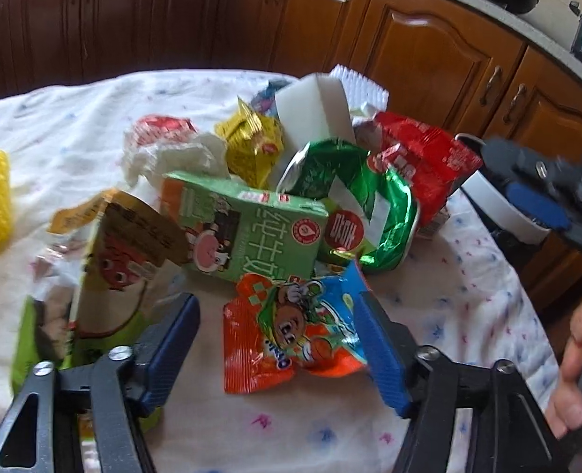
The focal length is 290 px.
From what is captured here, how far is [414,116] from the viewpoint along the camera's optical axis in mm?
676

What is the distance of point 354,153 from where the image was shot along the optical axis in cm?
17.0

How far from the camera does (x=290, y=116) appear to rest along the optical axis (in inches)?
7.86

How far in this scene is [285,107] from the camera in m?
0.200

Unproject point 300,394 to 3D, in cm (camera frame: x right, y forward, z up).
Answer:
(0.6, 12.6, -7.7)

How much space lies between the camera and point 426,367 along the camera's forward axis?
0.068 m

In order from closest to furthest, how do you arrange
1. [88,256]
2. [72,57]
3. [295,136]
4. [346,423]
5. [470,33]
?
1. [88,256]
2. [346,423]
3. [295,136]
4. [470,33]
5. [72,57]

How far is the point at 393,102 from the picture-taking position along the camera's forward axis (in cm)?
70.9

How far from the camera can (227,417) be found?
11.1 centimetres

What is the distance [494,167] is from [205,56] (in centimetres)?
158.4

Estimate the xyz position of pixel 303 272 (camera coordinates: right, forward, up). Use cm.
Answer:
(0.6, 13.6, -1.7)

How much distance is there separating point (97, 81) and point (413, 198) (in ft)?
4.849

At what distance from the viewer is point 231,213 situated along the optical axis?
13.4 centimetres

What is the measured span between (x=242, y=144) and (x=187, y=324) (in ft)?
0.406

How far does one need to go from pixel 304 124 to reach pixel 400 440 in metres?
0.206

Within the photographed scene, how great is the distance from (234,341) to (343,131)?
147 millimetres

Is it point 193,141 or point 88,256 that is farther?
point 193,141

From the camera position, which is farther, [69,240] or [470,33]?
[470,33]

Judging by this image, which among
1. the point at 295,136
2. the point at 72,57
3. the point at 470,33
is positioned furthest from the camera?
the point at 72,57

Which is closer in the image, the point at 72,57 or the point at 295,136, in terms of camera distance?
the point at 295,136

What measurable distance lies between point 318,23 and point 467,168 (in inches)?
34.67

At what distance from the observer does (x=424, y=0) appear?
48.2cm

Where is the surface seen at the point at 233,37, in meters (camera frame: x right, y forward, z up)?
(-0.261, 1.110, 0.937)
